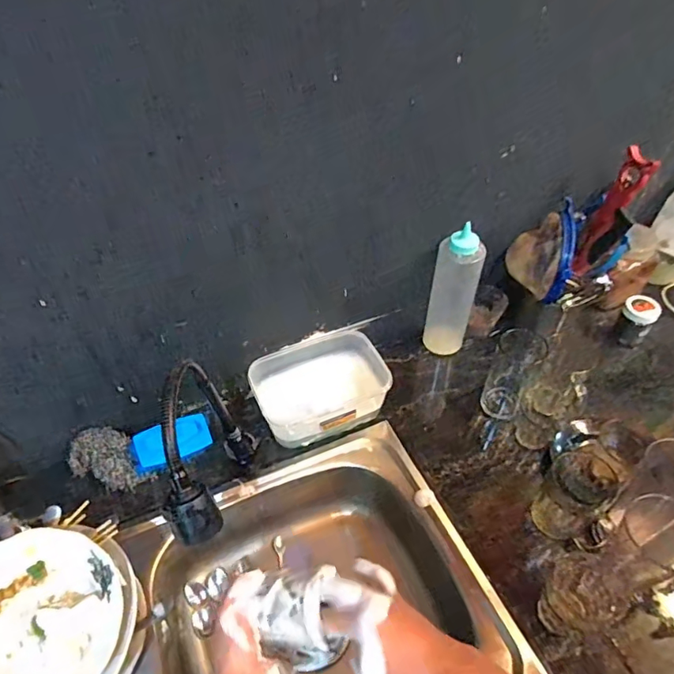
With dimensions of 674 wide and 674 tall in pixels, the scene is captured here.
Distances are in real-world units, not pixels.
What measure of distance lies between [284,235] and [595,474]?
51.9 centimetres

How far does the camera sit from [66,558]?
0.511 m

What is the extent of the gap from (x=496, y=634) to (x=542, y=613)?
2.50 inches

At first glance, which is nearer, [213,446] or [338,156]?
[338,156]

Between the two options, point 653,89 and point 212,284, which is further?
point 653,89

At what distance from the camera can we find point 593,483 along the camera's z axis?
26.19 inches

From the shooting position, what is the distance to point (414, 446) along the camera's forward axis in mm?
759

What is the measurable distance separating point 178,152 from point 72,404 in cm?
38.8

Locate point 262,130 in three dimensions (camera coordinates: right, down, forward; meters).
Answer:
(-0.080, -0.214, 0.551)

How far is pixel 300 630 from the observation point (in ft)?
1.451

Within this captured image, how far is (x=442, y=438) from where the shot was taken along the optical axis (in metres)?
0.772

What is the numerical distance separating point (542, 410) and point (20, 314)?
0.729 m

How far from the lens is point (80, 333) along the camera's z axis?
2.042ft

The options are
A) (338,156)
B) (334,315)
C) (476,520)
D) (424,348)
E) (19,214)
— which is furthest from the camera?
(424,348)

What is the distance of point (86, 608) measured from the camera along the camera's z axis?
48.3 cm

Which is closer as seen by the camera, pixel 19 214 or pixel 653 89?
pixel 19 214

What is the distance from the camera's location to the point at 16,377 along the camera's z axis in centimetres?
62.6

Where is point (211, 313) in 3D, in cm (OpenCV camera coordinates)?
(-17.3, -2.9, 68.3)

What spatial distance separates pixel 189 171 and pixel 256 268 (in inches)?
6.20

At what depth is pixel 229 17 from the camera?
1.586ft

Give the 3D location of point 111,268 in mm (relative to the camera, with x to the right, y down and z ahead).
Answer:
(-259, -76, 573)

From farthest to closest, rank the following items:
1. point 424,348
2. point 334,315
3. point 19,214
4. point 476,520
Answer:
1. point 424,348
2. point 334,315
3. point 476,520
4. point 19,214

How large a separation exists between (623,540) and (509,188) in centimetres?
51.5
